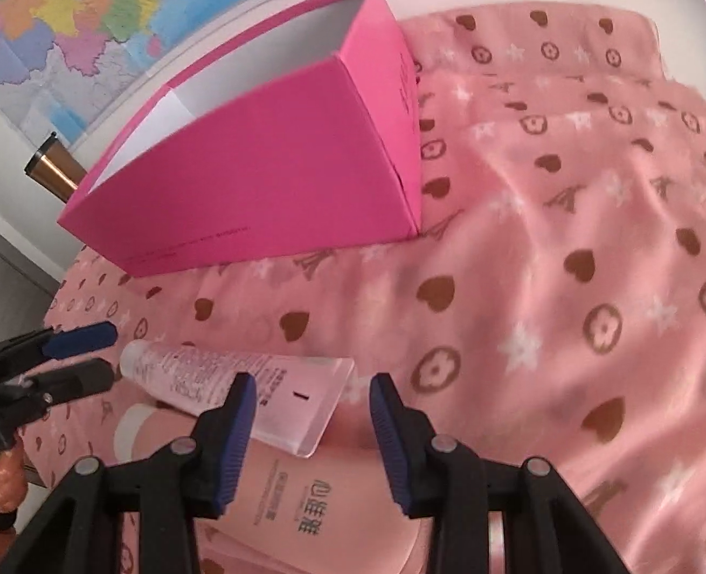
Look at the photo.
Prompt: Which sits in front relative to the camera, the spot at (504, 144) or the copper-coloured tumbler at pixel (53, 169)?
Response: spot at (504, 144)

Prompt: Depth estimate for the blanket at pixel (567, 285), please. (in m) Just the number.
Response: 0.12

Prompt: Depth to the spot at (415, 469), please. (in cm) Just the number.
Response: 7

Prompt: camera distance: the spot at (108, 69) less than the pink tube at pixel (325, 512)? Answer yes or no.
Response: no

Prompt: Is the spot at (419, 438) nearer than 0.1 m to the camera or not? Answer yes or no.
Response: yes

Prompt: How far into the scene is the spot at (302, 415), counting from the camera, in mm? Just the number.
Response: 119

